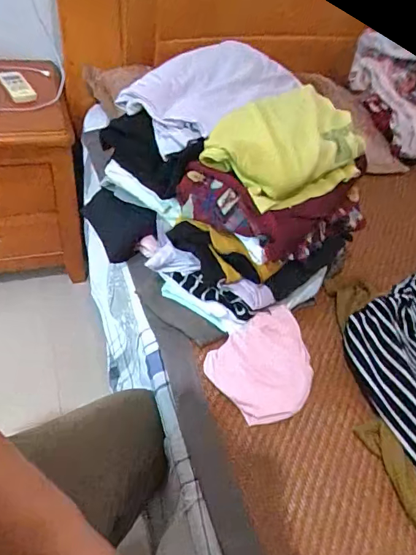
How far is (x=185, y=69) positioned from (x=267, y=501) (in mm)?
617

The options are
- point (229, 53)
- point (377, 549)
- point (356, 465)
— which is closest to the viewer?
point (377, 549)

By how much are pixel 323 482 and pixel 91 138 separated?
2.671 feet

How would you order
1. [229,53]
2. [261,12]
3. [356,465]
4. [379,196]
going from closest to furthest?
[356,465], [229,53], [261,12], [379,196]

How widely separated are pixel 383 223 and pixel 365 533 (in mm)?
784

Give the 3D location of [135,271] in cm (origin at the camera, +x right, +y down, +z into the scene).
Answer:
(-12.5, -1.1, 74.3)

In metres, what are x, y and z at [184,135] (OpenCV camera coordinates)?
(-0.031, -0.189, 0.572)

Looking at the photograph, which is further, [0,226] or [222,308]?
[0,226]

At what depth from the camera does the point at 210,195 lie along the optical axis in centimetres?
53.7

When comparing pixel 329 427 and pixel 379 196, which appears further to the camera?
pixel 379 196

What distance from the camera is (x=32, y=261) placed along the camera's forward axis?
4.032 feet

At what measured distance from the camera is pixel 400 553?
0.47 m

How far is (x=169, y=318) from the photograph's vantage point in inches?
25.30

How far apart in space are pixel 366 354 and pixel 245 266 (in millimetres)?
225

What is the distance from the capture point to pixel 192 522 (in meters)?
0.50

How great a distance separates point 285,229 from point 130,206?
313 millimetres

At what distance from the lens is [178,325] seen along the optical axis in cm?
63.3

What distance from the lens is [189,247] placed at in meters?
0.60

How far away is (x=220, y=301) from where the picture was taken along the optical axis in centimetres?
60.5

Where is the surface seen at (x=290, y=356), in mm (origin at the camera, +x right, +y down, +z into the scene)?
(110, 105, 573)

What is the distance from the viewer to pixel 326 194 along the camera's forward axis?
21.89 inches

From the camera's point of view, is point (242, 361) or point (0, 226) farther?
point (0, 226)

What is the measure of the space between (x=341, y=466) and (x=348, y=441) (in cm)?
3.7
